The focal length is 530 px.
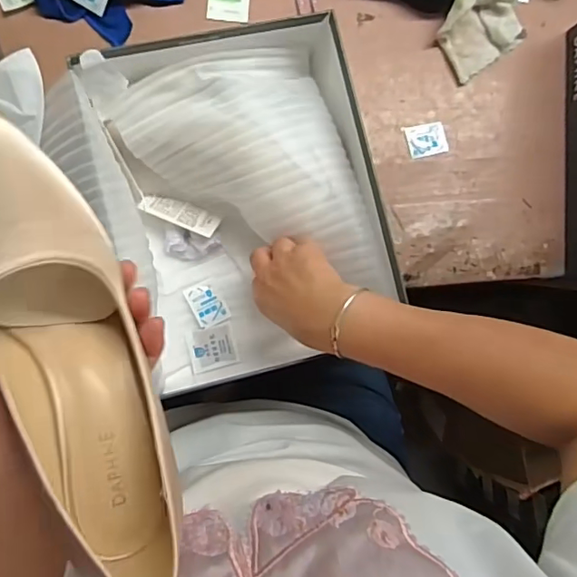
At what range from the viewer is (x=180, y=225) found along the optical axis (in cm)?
52.4

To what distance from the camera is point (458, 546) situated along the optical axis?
0.951 feet

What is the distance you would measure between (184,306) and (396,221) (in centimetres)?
25.2

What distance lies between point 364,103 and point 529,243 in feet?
0.810

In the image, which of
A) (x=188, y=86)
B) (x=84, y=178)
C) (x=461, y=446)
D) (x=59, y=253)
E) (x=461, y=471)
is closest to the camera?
(x=59, y=253)

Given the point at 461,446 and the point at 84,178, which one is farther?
the point at 461,446

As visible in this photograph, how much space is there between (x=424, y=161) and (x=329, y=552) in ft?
1.485

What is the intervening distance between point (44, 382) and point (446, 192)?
19.15 inches

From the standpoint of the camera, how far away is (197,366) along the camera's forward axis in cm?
53.9

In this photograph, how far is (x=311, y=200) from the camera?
49.0 cm

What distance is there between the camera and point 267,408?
54.5 cm

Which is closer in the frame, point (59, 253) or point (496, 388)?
point (59, 253)

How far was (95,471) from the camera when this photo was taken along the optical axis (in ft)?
0.869

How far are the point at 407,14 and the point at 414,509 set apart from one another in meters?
0.523

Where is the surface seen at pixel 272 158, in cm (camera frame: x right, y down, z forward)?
(-1.5, -11.7, 48.1)

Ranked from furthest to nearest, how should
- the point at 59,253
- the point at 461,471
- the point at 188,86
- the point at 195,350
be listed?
the point at 461,471 → the point at 195,350 → the point at 188,86 → the point at 59,253

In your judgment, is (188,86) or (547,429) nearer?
(547,429)

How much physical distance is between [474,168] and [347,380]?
282 mm

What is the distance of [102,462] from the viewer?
0.873ft

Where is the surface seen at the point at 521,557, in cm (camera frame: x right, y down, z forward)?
(11.9, 13.8, 27.7)

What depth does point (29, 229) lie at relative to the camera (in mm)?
243

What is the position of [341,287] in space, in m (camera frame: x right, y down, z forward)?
(0.043, -0.001, 0.441)

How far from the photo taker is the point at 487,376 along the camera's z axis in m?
0.392
